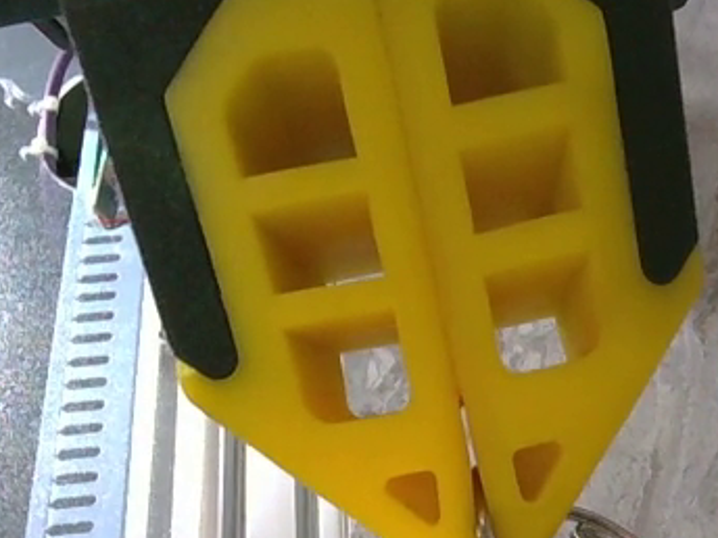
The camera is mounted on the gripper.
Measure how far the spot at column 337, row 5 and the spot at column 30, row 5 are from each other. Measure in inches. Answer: 2 inches.
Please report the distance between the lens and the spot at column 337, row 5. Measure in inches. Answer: 3 inches.
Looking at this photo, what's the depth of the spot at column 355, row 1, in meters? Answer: 0.07 meters.
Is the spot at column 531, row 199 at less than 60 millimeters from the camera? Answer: No.
